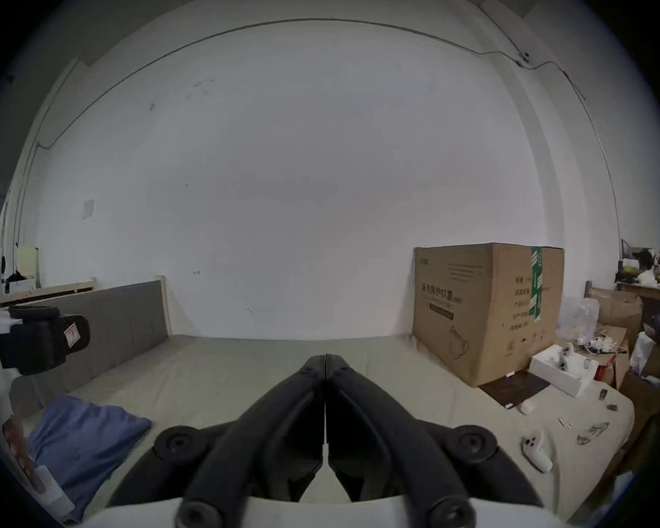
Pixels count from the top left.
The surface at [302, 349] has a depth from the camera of 97 cm.
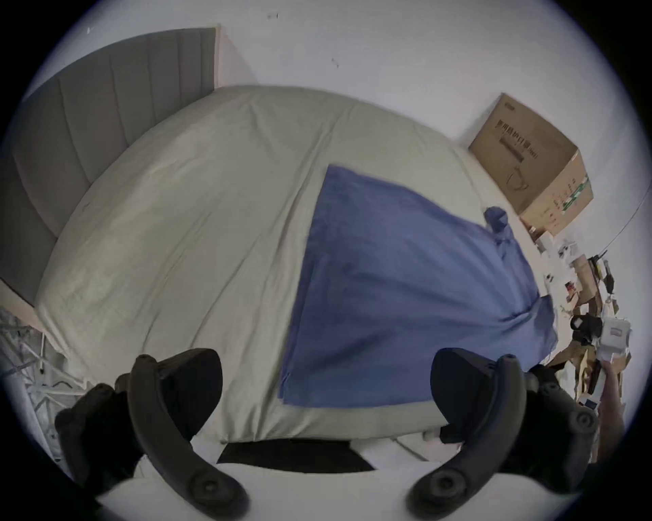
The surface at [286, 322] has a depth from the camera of 18 cm.
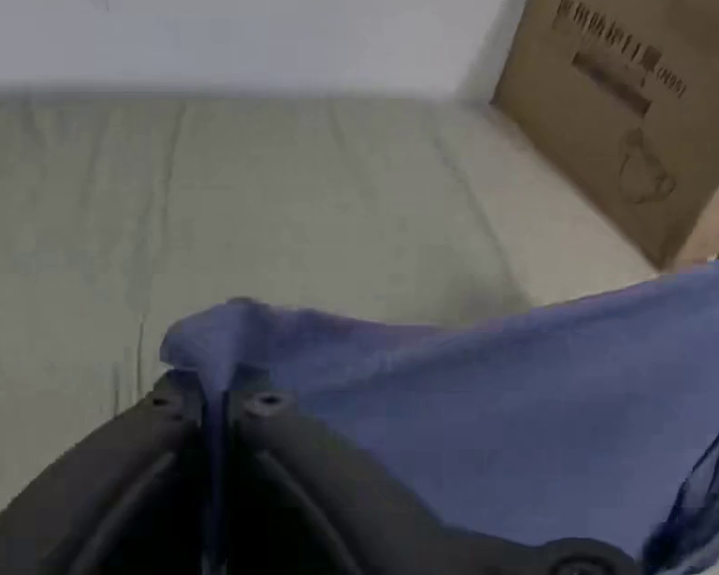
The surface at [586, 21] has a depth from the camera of 93 cm.
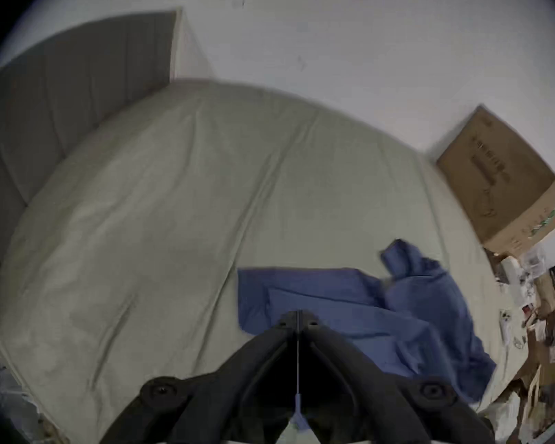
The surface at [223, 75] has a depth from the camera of 72 cm.
